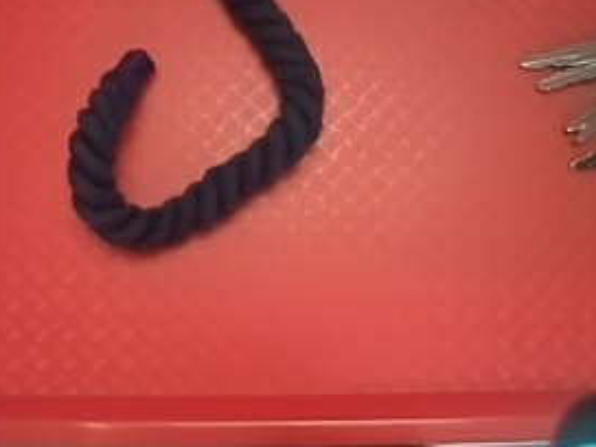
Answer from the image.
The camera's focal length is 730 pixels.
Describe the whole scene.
A thick, dark twisted rope curves across a red surface with a textured crosshatch pattern, like a tray. Several silvery metal pieces that look like keys poke in from the right edge. A dark, blurry object with a teal tint is just visible in the bottom right corner.
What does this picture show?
It shows a dark twisted rope lying in a curve on a red textured surface, with some silvery key-like pieces at the right edge.
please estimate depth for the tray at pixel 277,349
29.4cm
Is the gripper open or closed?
It's not possible to tell, because the gripper's jaws can't be clearly seen in the photo.
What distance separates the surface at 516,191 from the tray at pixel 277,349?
12.0cm
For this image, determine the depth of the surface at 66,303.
29.2cm
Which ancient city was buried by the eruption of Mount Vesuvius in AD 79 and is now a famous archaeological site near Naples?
The city was Pompeii.
